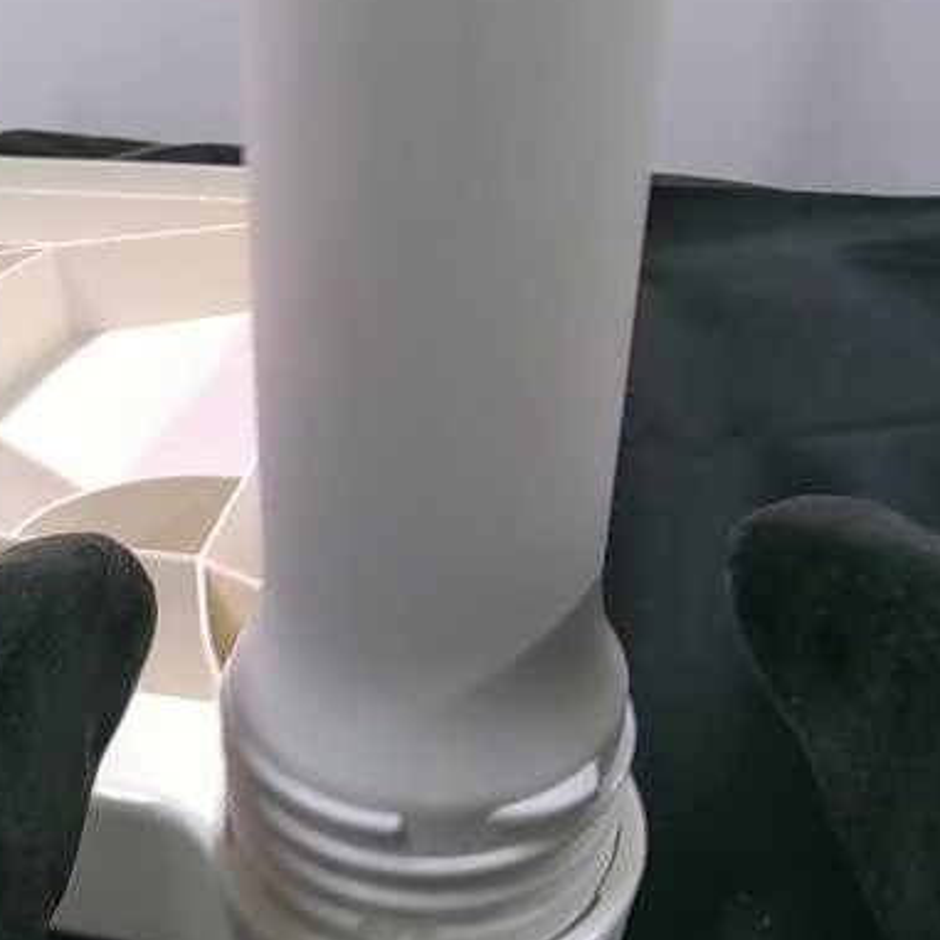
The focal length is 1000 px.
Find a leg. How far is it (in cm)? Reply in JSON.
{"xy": [432, 378], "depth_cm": 7.9}
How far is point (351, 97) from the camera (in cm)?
7.2
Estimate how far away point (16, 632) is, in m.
0.074
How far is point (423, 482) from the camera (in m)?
0.084
